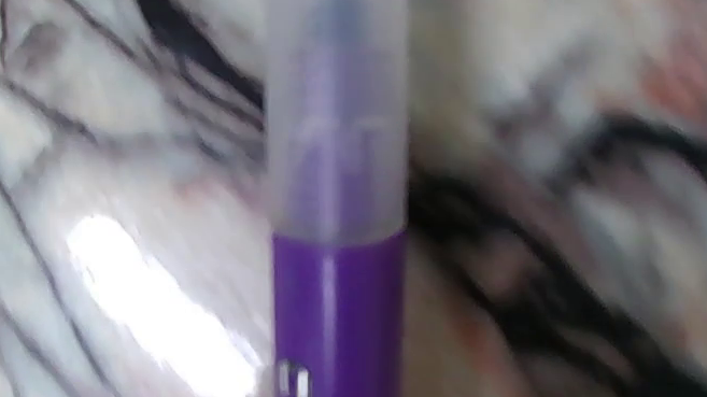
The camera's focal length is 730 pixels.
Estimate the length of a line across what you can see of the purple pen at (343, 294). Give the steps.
Physical span ≈ 1.4 cm
Edges: (274, 294), (403, 294)
Span in pixels = 403 − 274 = 129 px
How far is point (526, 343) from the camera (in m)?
0.09
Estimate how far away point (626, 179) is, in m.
0.09
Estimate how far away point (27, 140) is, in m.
0.10
